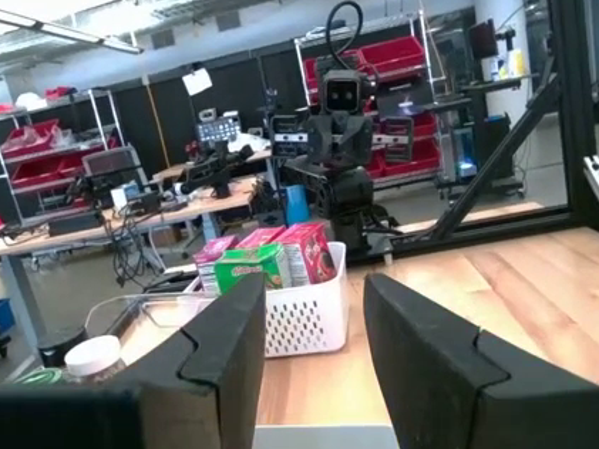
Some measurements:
Camera-to-point at 443,296 range? Answer: Approximately 23.7 inches.
Depth estimate for the point at 539,368, please. Answer: The depth is 2.5 inches.
Please give distance of the point at 539,368 from the white perforated plastic basket located at 309,326. Answer: Approximately 17.9 inches.
